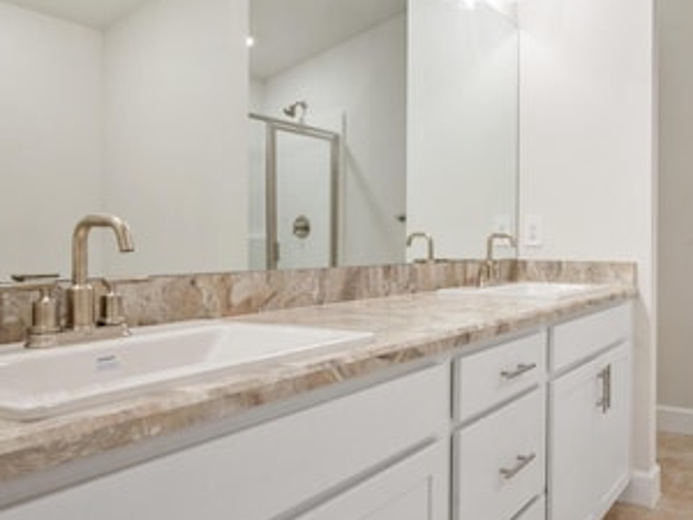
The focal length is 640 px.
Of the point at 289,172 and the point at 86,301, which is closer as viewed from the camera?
the point at 86,301

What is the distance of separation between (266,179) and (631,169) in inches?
53.1

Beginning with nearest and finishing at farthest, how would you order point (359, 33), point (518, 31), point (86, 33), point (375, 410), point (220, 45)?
point (375, 410) → point (86, 33) → point (220, 45) → point (359, 33) → point (518, 31)

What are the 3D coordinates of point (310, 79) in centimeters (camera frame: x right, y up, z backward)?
(-7, 44, -161)

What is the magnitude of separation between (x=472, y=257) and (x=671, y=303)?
4.51 ft

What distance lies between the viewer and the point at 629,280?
214 centimetres

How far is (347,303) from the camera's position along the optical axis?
5.43ft

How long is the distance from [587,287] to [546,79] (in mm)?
882

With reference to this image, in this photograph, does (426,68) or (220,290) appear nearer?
(220,290)

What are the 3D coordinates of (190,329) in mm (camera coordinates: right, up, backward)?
(-251, -116, -1205)

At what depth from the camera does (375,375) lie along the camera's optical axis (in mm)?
975

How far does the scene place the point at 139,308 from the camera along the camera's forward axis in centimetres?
126

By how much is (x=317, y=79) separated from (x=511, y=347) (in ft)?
2.69

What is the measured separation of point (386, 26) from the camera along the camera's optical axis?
1.85 meters

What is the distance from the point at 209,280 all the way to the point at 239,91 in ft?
1.32

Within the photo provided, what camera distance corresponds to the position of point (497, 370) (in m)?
1.26

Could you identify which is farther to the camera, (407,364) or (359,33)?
(359,33)

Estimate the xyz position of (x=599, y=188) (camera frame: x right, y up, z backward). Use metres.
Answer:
(0.93, 0.26, -2.21)

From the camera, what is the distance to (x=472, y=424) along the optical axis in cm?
119

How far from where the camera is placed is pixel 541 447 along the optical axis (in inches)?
57.6

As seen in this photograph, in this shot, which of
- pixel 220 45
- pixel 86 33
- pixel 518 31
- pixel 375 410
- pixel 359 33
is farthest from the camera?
pixel 518 31

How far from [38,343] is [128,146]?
36 cm

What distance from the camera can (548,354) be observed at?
1.49m
